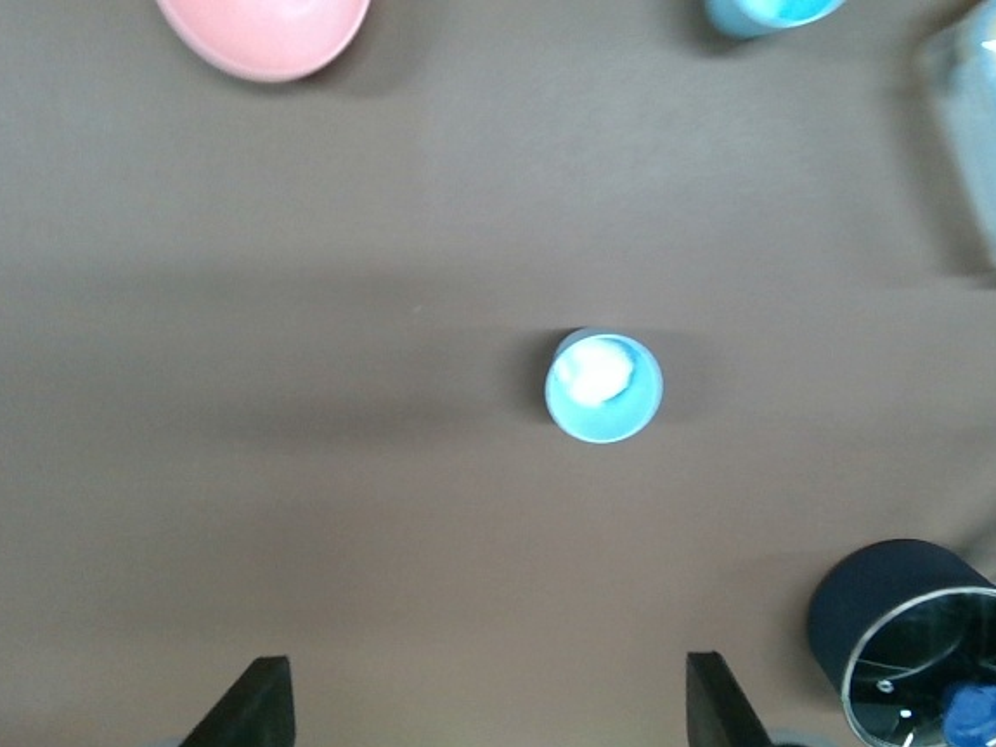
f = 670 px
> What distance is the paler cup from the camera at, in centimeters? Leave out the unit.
52.2
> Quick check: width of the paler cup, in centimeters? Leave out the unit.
8.5
